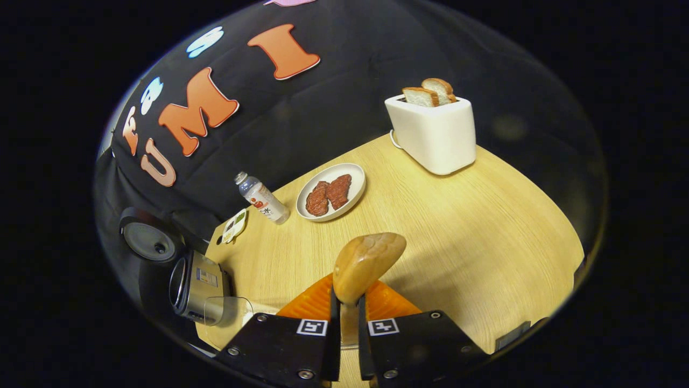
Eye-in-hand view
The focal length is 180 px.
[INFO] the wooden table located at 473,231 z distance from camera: 0.20m.
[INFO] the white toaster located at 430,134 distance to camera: 0.24m.
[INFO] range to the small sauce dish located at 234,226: 0.58m.
